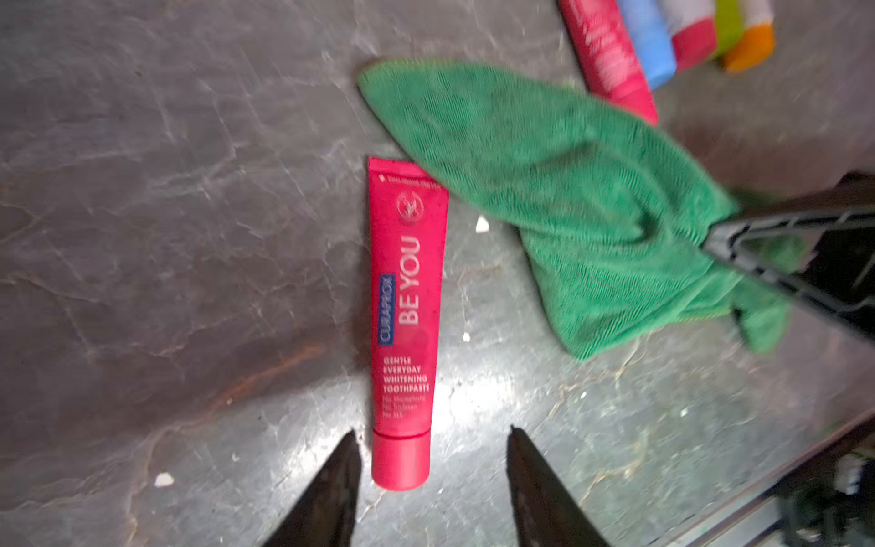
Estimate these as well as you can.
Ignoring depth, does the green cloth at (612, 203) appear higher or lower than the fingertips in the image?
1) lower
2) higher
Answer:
2)
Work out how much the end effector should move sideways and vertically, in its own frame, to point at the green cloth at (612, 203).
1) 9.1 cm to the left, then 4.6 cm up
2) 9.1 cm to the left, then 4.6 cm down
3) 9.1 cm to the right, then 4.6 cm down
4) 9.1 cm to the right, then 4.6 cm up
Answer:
4)
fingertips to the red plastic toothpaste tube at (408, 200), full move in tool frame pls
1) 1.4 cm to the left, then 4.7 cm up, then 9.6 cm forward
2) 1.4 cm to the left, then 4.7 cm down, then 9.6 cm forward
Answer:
1)
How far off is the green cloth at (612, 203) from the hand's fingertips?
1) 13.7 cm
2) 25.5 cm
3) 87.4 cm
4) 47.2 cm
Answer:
1)
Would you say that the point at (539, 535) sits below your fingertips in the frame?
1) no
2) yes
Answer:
2)
